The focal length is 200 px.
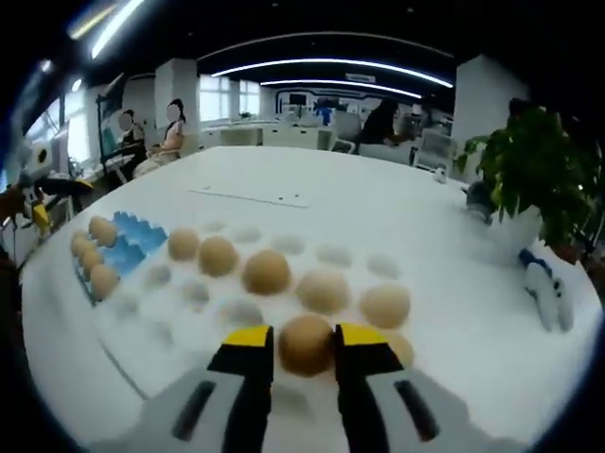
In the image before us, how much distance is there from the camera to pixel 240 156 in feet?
2.394

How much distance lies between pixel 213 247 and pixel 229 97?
6342mm

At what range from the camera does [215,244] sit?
0.574 ft

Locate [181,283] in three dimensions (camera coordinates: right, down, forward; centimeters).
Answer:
(-11.4, 4.7, 15.4)

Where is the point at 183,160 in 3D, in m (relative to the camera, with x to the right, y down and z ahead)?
(-0.546, -0.325, 0.733)

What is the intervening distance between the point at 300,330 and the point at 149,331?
0.409 ft

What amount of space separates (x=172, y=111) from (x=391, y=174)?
2.475 metres

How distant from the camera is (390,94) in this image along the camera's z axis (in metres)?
4.146

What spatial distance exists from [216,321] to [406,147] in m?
2.534

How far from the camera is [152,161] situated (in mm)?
1609

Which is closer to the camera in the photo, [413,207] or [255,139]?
[413,207]

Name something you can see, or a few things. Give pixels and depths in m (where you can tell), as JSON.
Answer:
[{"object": "blue egg tray", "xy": [142, 236], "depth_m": 0.227}, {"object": "white tray", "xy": [170, 321], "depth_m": 0.121}, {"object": "brown egg", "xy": [304, 345], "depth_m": 0.095}, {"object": "potted plant", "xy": [544, 180]}]

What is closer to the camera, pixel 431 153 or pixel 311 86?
pixel 431 153

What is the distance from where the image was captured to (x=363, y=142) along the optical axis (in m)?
1.919

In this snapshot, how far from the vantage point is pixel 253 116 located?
211.00 inches

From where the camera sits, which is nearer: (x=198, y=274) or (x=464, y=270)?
(x=198, y=274)

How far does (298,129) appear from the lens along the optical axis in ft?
7.696

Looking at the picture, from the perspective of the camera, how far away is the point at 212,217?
0.317 m
